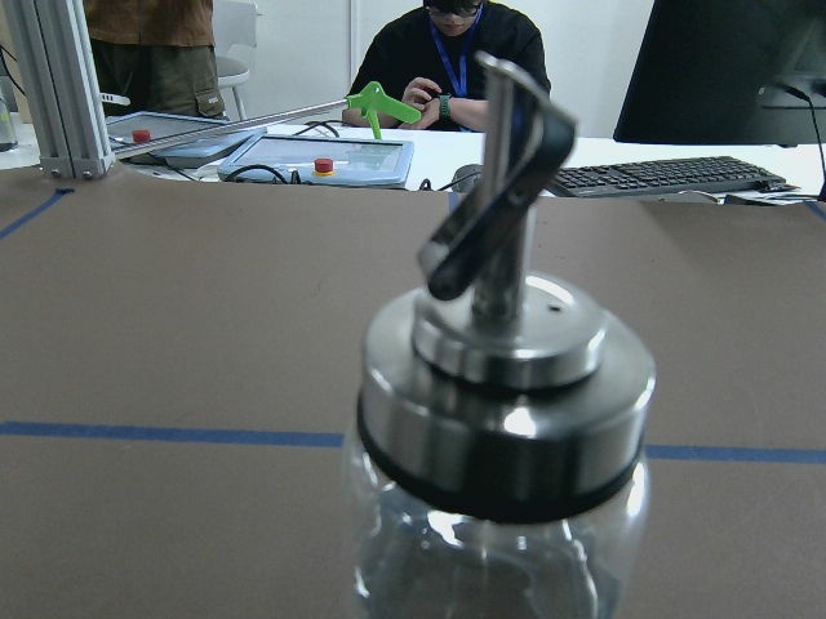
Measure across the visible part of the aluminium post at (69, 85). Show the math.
Actual size ~ 6.6 cm
Opposite edges: (28, 94), (97, 80)
Size in pixels = sqrt((97 - 28)**2 + (94 - 80)**2) = 70 px
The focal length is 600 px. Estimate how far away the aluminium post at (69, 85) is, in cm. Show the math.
Depth = focal length * actual size / size in pixels = 600 * 6.6 / 70 = 56.6 cm
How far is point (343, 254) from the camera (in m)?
0.514
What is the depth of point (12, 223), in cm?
53.5
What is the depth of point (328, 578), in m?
0.248
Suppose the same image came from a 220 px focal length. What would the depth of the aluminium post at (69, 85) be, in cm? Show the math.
Depth = focal length * actual size / size in pixels = 220 * 6.6 / 70 = 20.7 cm
